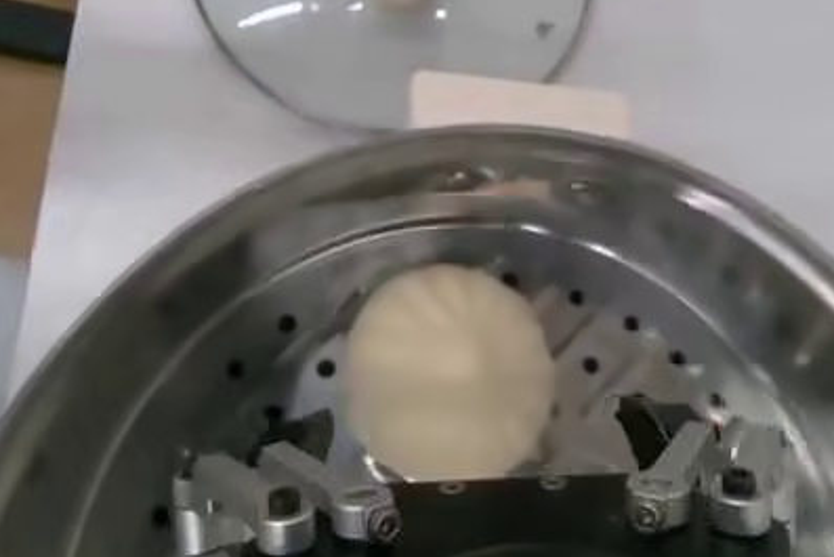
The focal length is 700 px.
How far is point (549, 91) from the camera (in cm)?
44.7
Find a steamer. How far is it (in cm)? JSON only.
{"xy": [80, 427], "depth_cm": 19.5}
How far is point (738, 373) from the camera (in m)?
0.25
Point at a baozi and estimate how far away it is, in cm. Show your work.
Pixel: (448, 364)
Edge pixels: (344, 369), (554, 376)
Size in the image = √((554 - 344)² + (376 - 369)²) = 210 px
Physical size ≈ 7.0 cm
Depth = focal length × physical size / size in the image = 700 × 7.0 / 210 = 23.3 cm
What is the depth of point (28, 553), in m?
0.18
